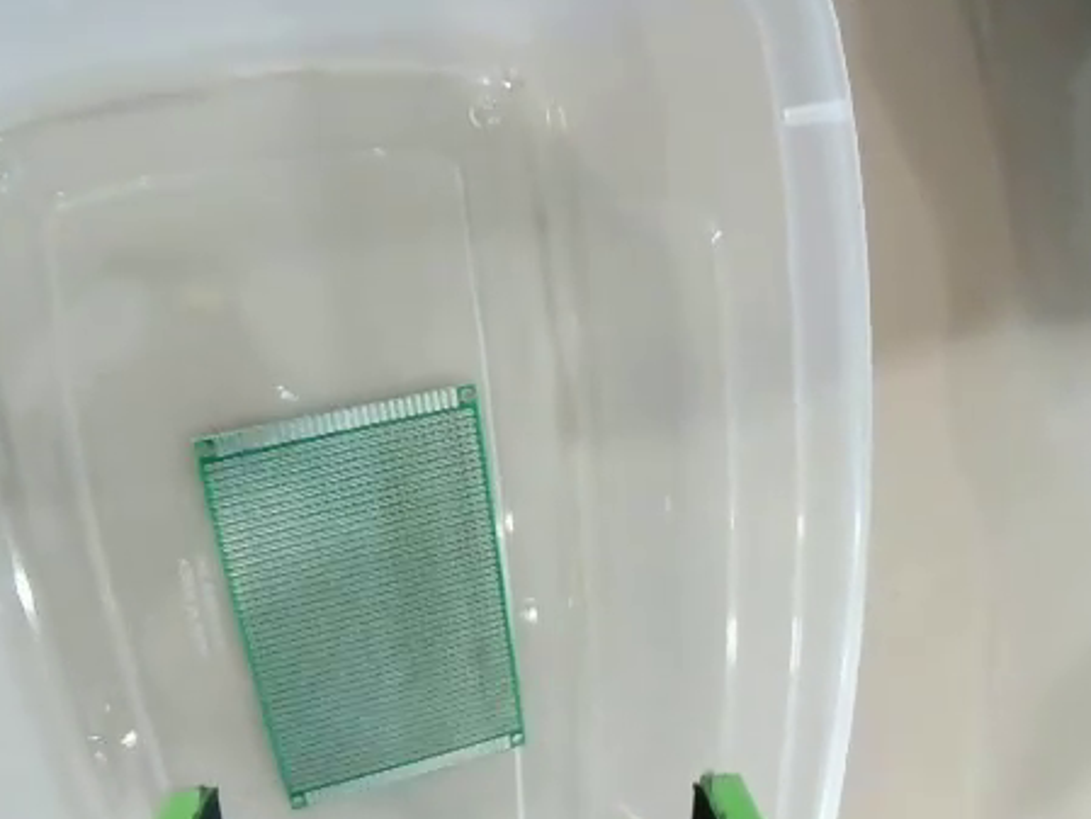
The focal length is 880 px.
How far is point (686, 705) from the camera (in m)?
0.305
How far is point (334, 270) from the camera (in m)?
0.223
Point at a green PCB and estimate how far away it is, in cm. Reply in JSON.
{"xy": [351, 514], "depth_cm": 24.4}
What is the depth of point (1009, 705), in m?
0.386
